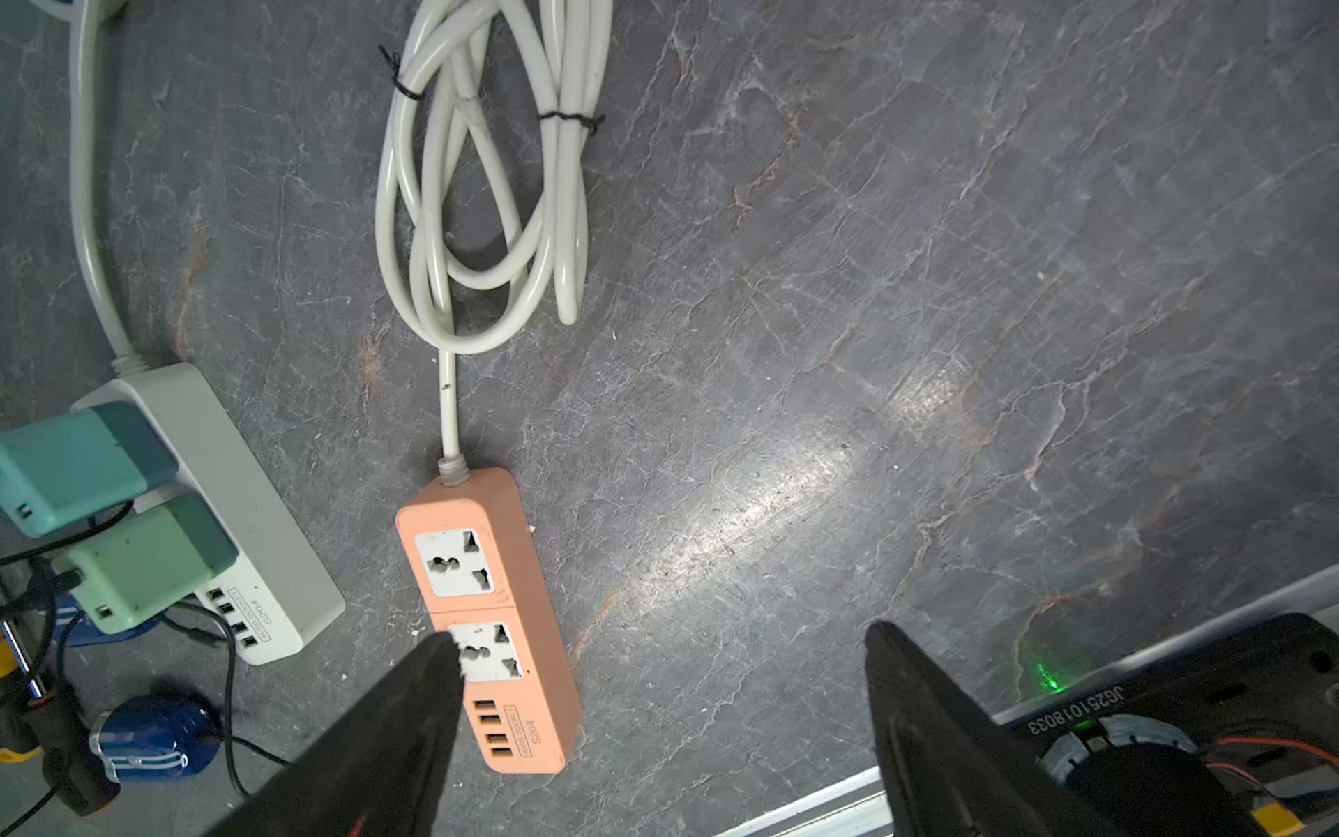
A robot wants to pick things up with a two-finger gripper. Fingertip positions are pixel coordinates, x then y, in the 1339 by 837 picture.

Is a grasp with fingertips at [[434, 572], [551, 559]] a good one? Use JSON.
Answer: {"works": true}

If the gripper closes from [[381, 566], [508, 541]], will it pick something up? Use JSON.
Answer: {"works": false, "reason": "finger_hits_object"}

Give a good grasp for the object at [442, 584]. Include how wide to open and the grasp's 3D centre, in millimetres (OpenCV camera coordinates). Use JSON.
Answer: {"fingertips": [[457, 644], [594, 640]], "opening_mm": 84, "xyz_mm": [-76, 125, 265]}

